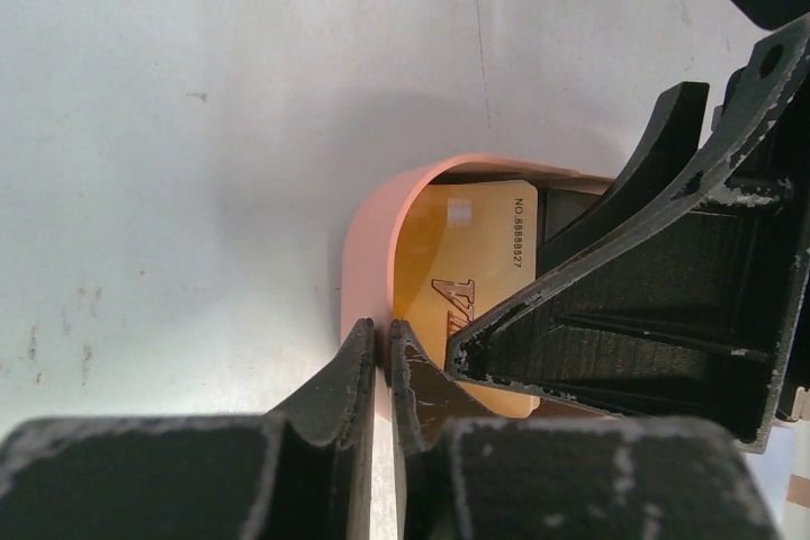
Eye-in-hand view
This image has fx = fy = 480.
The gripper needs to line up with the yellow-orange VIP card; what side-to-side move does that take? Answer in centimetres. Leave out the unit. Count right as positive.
3.0
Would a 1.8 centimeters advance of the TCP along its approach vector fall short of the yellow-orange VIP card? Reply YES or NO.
YES
